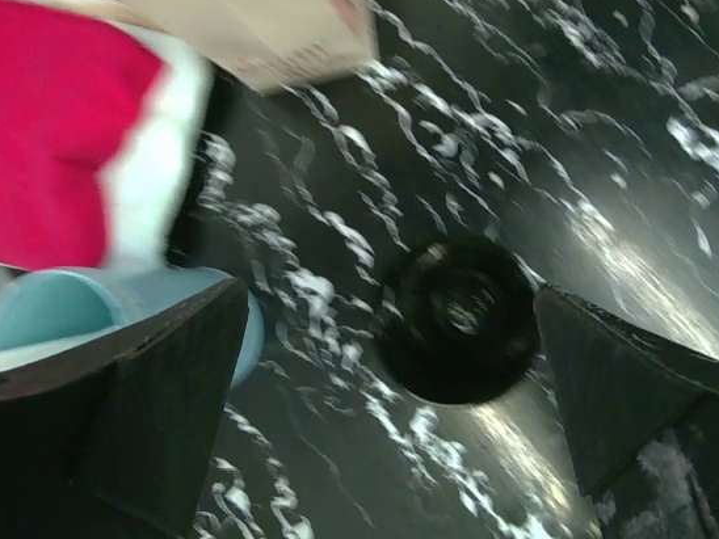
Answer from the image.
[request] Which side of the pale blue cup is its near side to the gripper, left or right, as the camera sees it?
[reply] right
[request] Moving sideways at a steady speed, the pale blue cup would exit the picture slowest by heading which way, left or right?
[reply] right
